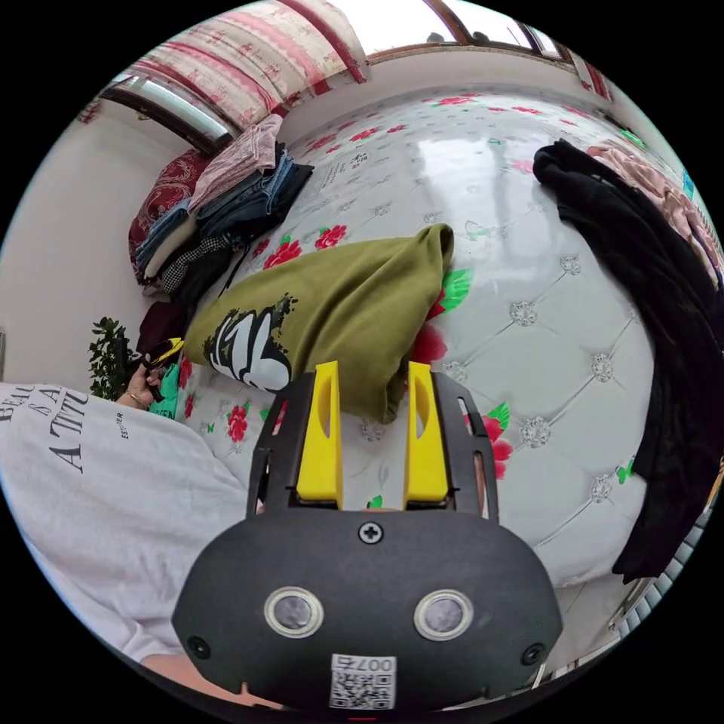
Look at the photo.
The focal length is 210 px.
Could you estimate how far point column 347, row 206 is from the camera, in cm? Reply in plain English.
Close to 57.5 centimetres.
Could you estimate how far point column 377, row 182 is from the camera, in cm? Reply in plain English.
Close to 55.1 centimetres.
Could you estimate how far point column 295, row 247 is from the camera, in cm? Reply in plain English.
Close to 63.4 centimetres.
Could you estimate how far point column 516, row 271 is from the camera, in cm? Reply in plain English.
Close to 29.6 centimetres.
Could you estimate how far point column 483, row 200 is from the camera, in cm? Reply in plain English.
Close to 35.8 centimetres.
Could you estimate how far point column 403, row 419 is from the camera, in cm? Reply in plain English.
Close to 32.6 centimetres.
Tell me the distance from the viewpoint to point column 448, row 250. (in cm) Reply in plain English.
Depth: 33.3 centimetres.
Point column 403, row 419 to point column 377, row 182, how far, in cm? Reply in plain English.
It's about 74.1 centimetres.
